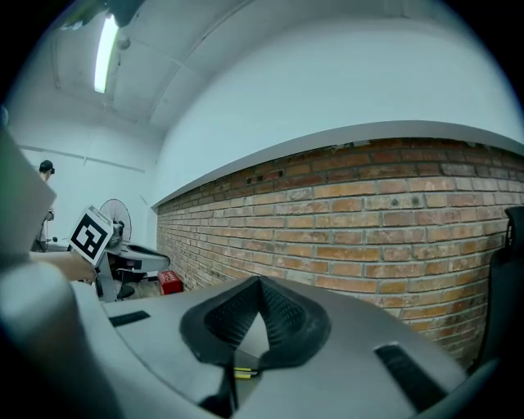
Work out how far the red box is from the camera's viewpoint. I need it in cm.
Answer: About 94.5 centimeters
